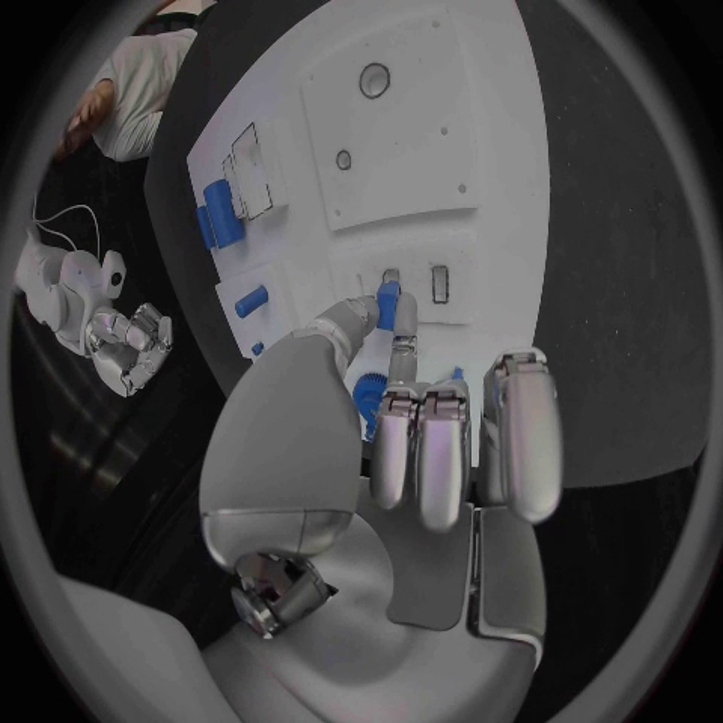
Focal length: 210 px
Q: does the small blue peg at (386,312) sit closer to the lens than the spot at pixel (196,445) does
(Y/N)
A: Y
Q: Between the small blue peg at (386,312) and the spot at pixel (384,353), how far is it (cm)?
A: 6.1 cm
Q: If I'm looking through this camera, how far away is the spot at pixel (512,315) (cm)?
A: 12.5 cm
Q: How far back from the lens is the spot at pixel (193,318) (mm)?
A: 371 mm
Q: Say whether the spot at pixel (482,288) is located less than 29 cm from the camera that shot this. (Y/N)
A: Y
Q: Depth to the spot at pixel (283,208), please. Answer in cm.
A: 16.0 cm
